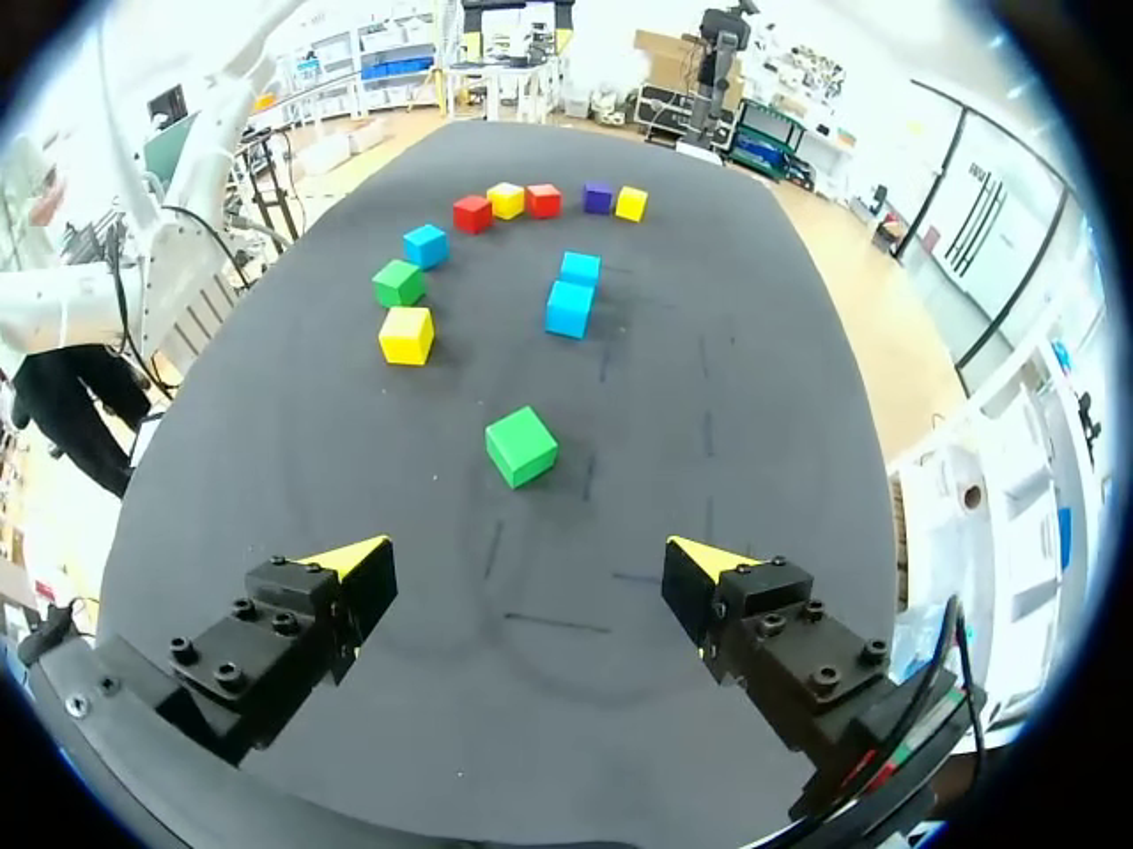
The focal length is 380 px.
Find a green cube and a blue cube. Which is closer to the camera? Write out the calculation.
Green cube: at (521, 443), depth: about 20.5 cm
Blue cube: at (572, 299), depth: about 26.8 cm
Comparison: 20.5 < 26.8
Closer: green cube
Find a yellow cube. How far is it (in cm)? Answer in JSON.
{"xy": [408, 335], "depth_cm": 23.9}
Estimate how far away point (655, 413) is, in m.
0.257
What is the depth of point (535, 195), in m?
0.358
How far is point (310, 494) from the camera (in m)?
0.206
